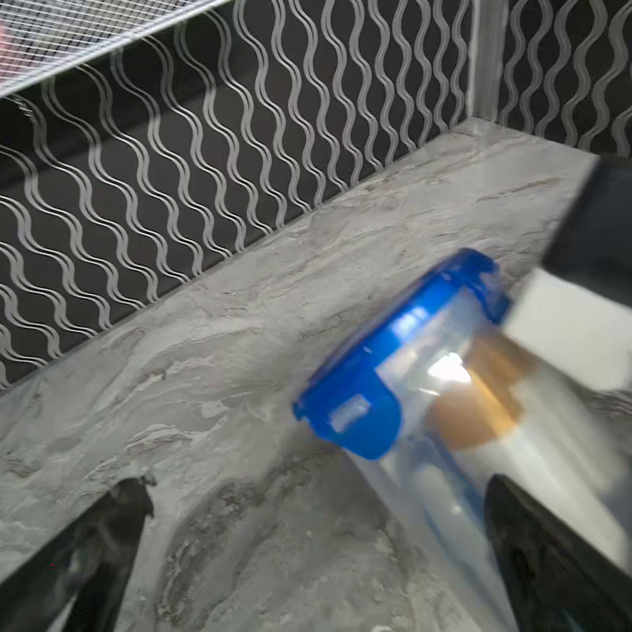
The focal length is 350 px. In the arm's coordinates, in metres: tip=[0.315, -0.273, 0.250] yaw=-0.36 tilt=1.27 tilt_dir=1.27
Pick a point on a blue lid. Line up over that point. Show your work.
Blue lid: pixel (349, 406)
Where the gripper would land: (384, 616)
Offset right in the picture ≈ 0.011 m (measured parallel to the ground, though from here the point appears left of the landing spot)
Offset up in the picture ≈ 0.022 m
Picture right, in the arm's axes = (cos(yaw), sin(yaw)) = (cos(-0.36), sin(-0.36)) = (0.936, -0.352)
Picture up, in the arm's axes = (-sin(yaw), cos(yaw)) = (0.352, 0.936)
Move = offset right × picture right + offset up × picture up = 0.011 × (0.936, -0.352) + 0.022 × (0.352, 0.936) = (0.018, 0.017) m
Goal = tip + move = (0.315, -0.273) + (0.018, 0.017) = (0.333, -0.256) m
Length of the move = √(0.018² + 0.017²) = 0.025 m
Lined up before the move (within 0.02 m)? 0.025 ≥ 0.02, so no
